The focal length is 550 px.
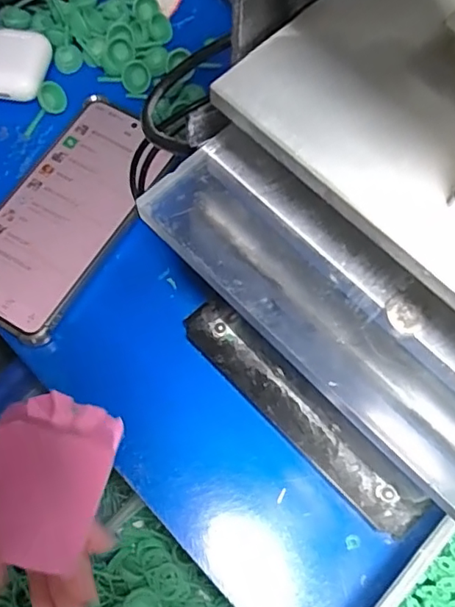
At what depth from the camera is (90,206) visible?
332 mm

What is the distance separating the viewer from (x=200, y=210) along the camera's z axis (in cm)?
20.7

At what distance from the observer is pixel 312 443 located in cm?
27.9

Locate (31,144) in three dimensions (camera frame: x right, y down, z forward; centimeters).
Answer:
(-13.3, -10.3, 36.9)

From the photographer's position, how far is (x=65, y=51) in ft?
1.287

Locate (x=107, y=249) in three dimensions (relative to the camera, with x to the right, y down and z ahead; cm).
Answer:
(-7.3, -3.0, 32.8)

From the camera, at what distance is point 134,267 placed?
33.5 cm

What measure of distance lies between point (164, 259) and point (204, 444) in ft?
0.381

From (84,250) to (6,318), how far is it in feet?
0.193

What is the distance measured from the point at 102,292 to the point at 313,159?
0.697 ft

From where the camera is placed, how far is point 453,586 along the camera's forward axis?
22.8 centimetres

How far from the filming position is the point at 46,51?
0.386 meters

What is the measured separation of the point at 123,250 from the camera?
0.336 metres

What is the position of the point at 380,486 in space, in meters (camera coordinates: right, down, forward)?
(0.075, 0.093, 0.271)

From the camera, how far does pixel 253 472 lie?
0.284m

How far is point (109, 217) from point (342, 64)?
202 millimetres

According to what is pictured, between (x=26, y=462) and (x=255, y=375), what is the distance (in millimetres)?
137
